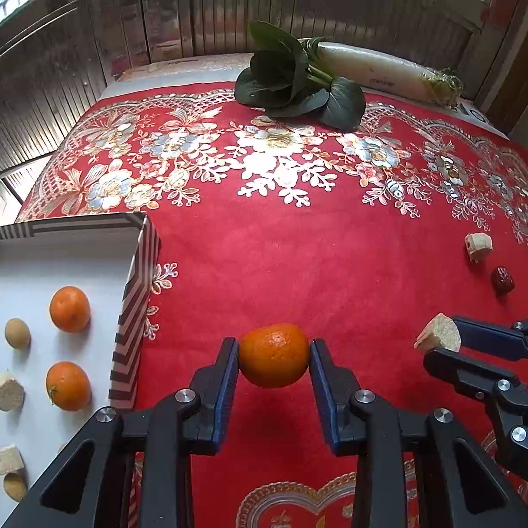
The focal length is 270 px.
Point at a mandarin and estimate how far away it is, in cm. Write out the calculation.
Position in the image: (275, 353)
Edge pixels: (271, 325), (277, 387)
Apparent size = √((277 - 271)² + (387 - 325)²) = 62 px
Real size ≈ 2.7 cm
Depth = focal length × real size / apparent size = 270 × 2.7 / 62 = 11.8 cm
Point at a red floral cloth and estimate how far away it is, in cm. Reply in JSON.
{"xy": [337, 235], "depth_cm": 20.2}
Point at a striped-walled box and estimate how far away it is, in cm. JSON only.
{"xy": [120, 386], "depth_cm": 12.1}
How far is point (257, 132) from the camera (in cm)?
24.7
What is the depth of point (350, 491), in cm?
12.6
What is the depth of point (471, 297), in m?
0.189
